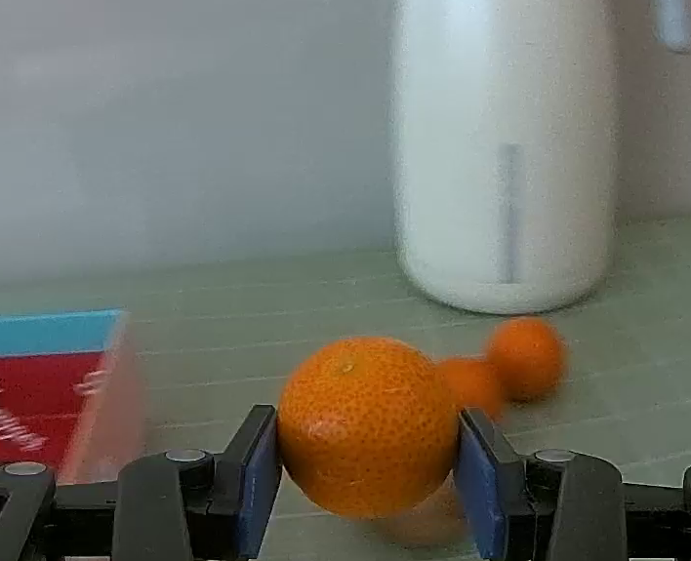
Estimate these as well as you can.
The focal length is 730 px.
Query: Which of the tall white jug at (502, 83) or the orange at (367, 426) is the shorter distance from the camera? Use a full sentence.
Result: Of the orange at (367, 426) and the tall white jug at (502, 83), the one nearer the lens is the orange.
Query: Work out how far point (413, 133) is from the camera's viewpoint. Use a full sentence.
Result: Relative to the camera, point (413, 133) sits at a depth of 39.7 cm.
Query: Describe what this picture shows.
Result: A black gripper with blue pads holds an orange fruit above a greenish surface, with two more orange fruits, a tall white container and a red and blue box behind it.
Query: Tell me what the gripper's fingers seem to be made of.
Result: They seem to be made of dark plastic, with blue pads on the inner faces.
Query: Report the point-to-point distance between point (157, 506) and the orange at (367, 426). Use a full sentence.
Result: Point (157, 506) and the orange at (367, 426) are 4.7 cm apart.
